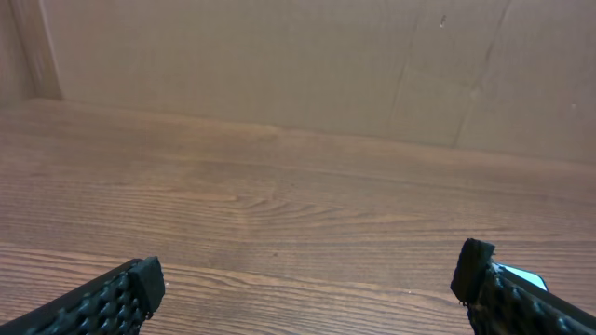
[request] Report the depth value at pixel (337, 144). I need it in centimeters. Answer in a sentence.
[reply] Pixel (337, 144) is at a depth of 57.5 cm.
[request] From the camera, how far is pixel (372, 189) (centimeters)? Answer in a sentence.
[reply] In this image, the depth of pixel (372, 189) is roughly 45.4 cm.
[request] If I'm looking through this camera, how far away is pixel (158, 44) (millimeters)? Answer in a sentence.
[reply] Pixel (158, 44) sits 553 mm from the camera.
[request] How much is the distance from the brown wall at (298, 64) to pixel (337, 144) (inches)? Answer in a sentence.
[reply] The segment joining the brown wall at (298, 64) and pixel (337, 144) has a length of 6.5 in.
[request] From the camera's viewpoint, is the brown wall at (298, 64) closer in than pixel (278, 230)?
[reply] No.
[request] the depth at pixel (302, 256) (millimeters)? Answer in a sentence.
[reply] The distance from the camera to pixel (302, 256) is 324 mm.
